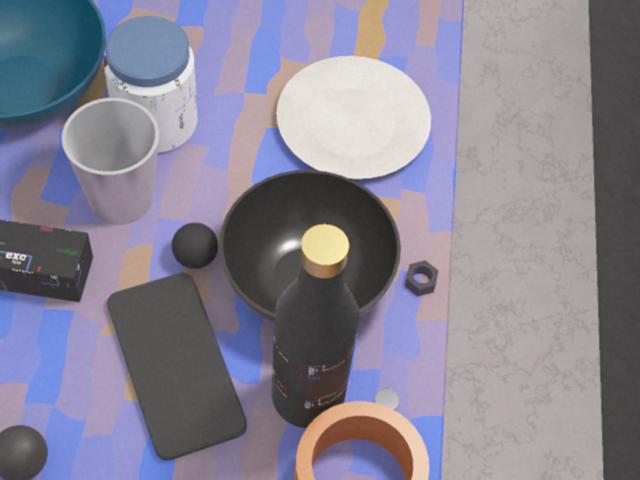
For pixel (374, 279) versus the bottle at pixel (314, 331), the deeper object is pixel (374, 279).
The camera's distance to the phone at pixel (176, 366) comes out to 92 cm.
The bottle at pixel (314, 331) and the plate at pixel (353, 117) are 34 cm apart.
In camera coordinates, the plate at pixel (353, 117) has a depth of 107 cm.
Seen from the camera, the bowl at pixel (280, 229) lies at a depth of 99 cm.
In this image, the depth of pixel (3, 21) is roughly 108 cm.
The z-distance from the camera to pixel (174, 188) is 102 cm.
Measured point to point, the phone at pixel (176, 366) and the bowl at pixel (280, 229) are 15 cm apart.
